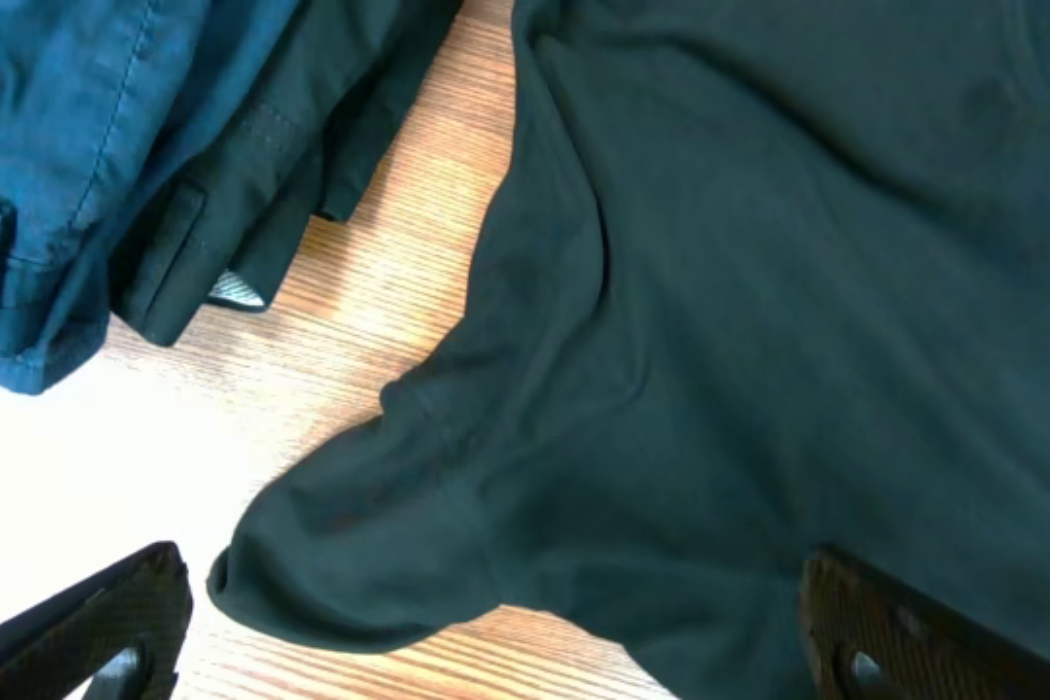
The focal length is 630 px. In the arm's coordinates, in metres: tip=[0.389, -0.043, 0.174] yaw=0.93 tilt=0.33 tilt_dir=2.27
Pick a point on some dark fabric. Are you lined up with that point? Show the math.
Dark fabric: pixel (288, 166)
Spot straight below the gripper: (464, 375)
Error right in the image ≈ -0.060 m
Error up in the image ≈ 0.079 m
Image right, in the arm's axes = (cos(yaw), sin(yaw)) = (cos(0.93), sin(0.93)) = (0.598, 0.802)
Image up, in the arm's axes = (-sin(yaw), cos(yaw)) = (-0.802, 0.598)
Move = error right × image right + error up × image up = -0.060 × (0.598, 0.802) + 0.079 × (-0.802, 0.598) = (-0.099, -0.001) m
Target = tip + move = (0.389, -0.043) + (-0.099, -0.001) = (0.290, -0.044) m
Length of the move = √((-0.099)² + (-0.001)²) = 0.099 m
Lined up (within 0.02 m)? 0.099 ≥ 0.02, so no
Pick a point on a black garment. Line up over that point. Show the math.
Black garment: pixel (776, 358)
Spot straight below the gripper: (464, 375)
Error right in the image ≈ 0.140 m
Error up in the image ≈ 0.006 m
Image right, in the arm's axes = (cos(yaw), sin(yaw)) = (cos(0.93), sin(0.93)) = (0.598, 0.802)
Image up, in the arm's axes = (-sin(yaw), cos(yaw)) = (-0.802, 0.598)
Move = error right × image right + error up × image up = 0.140 × (0.598, 0.802) + 0.006 × (-0.802, 0.598) = (0.079, 0.116) m
Target = tip + move = (0.389, -0.043) + (0.079, 0.116) = (0.468, 0.073) m
Length of the move = √(0.079² + 0.116²) = 0.140 m
Lined up before moving (within 0.02 m)? 0.140 ≥ 0.02, so no
